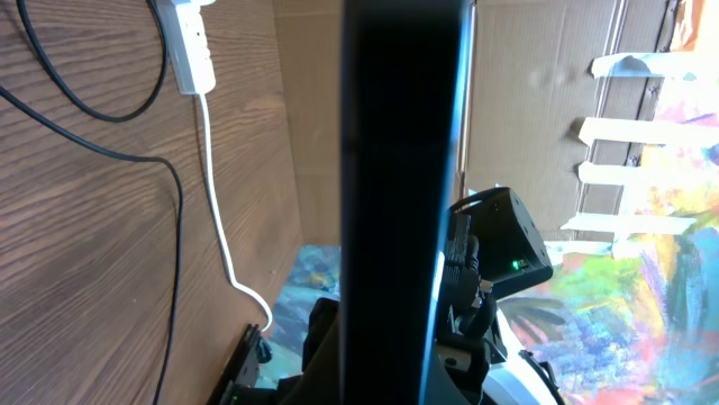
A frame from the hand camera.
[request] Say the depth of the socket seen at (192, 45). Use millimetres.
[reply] 450 millimetres
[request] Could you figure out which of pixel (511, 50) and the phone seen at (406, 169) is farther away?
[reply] Pixel (511, 50)
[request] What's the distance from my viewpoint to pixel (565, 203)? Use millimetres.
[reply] 933 millimetres
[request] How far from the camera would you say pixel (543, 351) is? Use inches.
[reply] 44.9 inches
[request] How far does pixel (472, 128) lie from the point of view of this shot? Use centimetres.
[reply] 87.3 centimetres
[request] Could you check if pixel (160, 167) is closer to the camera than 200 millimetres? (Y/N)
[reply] N
